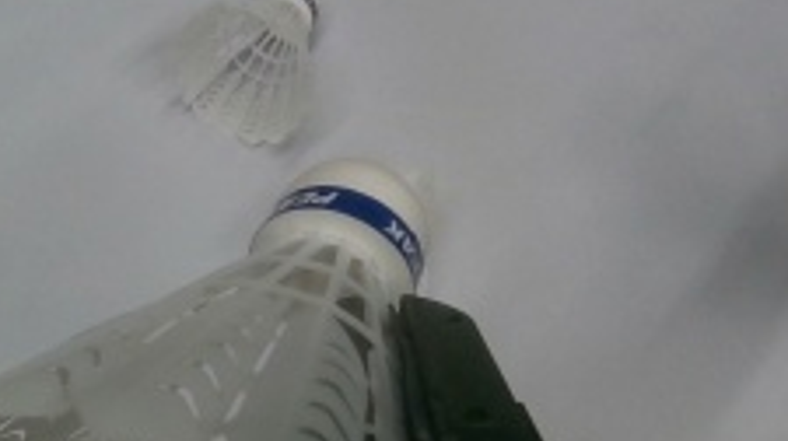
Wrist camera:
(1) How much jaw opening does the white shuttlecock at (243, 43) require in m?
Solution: 0.059
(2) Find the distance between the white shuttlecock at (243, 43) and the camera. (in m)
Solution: 0.346
